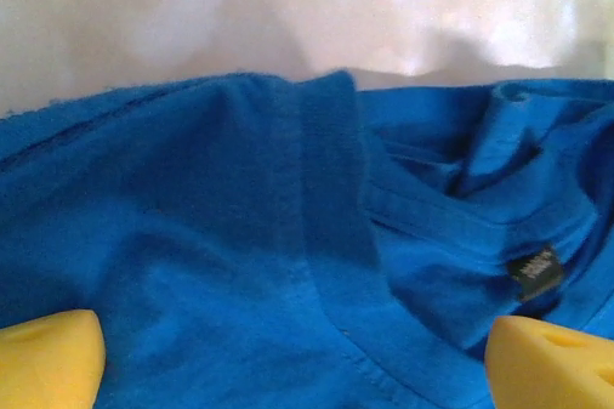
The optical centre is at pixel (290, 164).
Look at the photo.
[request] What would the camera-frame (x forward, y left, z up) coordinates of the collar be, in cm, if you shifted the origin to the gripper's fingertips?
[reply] (3.2, -3.3, 2.3)
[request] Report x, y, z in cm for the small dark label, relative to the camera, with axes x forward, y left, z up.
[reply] (13.8, -7.2, -3.1)
